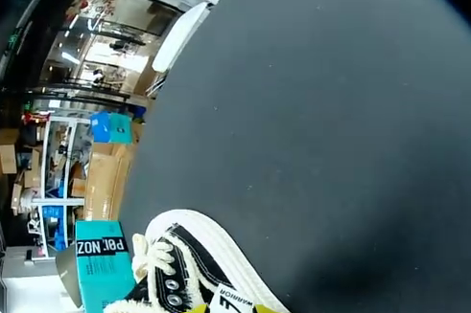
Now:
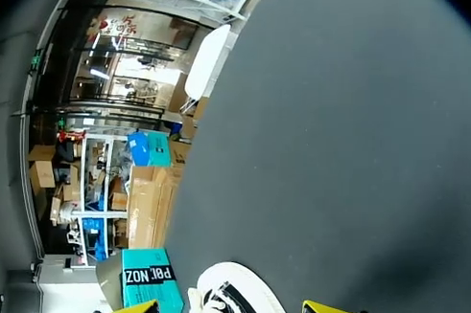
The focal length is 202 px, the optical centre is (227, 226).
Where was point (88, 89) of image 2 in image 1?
[57, 73]
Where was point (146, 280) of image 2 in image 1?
[97, 251]
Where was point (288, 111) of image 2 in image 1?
[248, 58]
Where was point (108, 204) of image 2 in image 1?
[68, 190]
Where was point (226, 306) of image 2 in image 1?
[174, 248]
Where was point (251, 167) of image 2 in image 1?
[208, 110]
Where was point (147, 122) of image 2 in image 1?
[112, 106]
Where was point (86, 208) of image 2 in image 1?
[46, 195]
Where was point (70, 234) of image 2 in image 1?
[30, 223]
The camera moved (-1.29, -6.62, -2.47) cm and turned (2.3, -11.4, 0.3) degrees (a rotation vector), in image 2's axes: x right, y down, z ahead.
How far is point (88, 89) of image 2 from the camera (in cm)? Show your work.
Match in image 1: (57, 73)
Lens distortion: too large to triangulate
Depth by eye ≈ 279.4 cm
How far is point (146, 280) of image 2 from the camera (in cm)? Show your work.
Match in image 1: (97, 251)
Lens distortion: too large to triangulate
Depth by eye ≈ 50.8 cm
